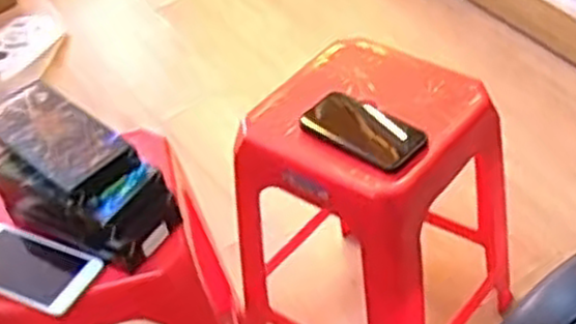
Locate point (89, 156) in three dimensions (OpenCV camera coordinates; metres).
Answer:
(-0.197, -0.003, 0.828)

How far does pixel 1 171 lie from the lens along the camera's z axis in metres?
0.875

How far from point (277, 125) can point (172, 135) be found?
79.4 cm

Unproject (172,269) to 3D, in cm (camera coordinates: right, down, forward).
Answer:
(-12.1, 11.5, 85.3)

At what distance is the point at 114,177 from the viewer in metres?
0.825

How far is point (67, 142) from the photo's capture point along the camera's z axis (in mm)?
841

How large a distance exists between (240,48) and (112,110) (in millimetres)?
352

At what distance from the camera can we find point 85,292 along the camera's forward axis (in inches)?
32.31

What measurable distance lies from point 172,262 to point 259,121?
0.219 metres

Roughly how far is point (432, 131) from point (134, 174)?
345 mm

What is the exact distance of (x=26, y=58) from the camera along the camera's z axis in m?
1.918

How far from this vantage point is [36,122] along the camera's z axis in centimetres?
87.5

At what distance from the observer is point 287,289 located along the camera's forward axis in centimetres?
130.8

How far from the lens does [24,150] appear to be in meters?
0.848

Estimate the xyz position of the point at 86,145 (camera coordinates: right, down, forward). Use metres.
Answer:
(-0.202, -0.015, 0.837)

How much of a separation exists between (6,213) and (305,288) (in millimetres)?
523

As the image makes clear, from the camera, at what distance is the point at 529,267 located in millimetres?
1322
